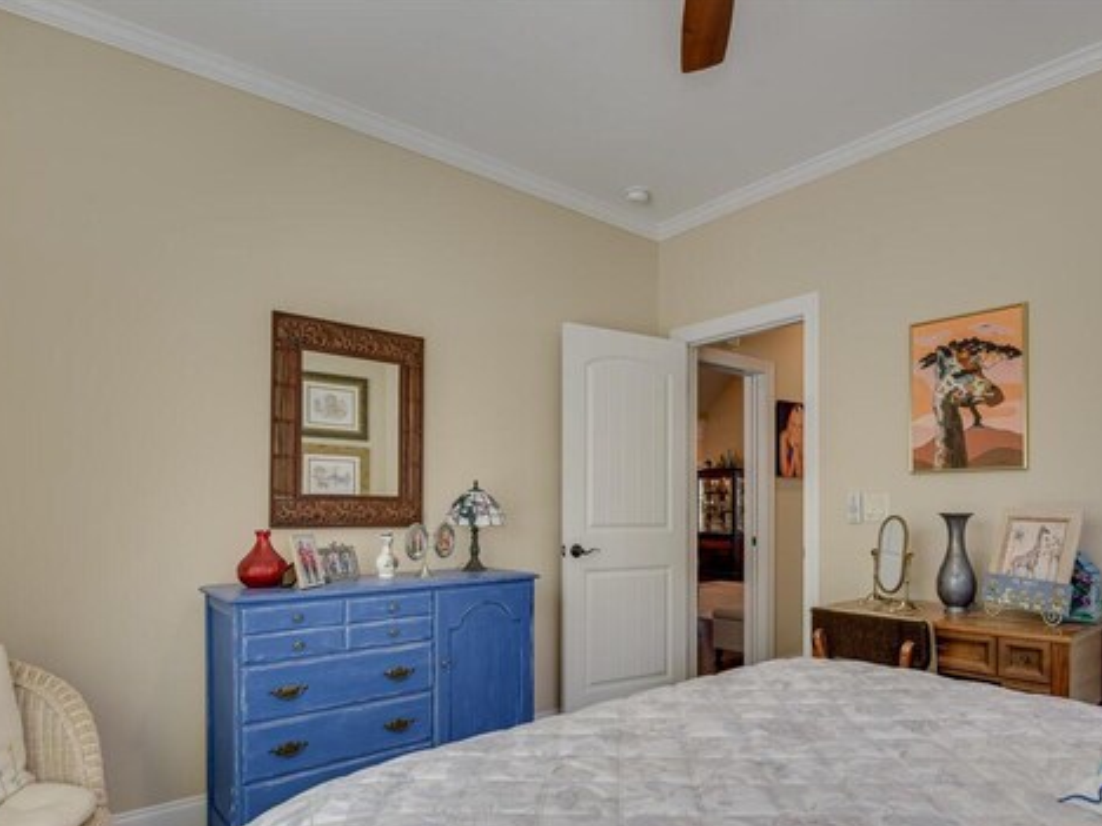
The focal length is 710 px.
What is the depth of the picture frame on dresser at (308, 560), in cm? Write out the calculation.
Opposite edges: (304, 532), (312, 588)
True size: about 20.0 cm
Size in pixels = sqrt((312 - 304)^2 + (588 - 532)^2) = 57 px
Distance from the camera = focal length * true size / size in pixels = 710 * 20.0 / 57 = 249.1 cm
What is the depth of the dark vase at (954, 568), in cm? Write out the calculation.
Opposite edges: (957, 512), (957, 612)
True size: about 37.6 cm
Size in pixels = 612 - 512 = 100 px
Distance from the camera = focal length * true size / size in pixels = 710 * 37.6 / 100 = 267.0 cm
